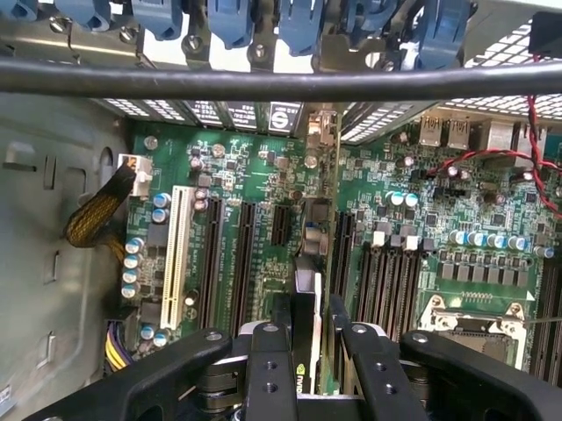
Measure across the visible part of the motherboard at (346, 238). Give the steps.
True span ≈ 28.1 cm
Opposite edges: (126, 231), (555, 246)
Span in the image = sqrt((555 - 126)^2 + (246 - 231)^2) = 429 px
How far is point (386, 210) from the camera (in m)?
0.223
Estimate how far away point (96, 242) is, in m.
0.179
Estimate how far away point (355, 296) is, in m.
0.224
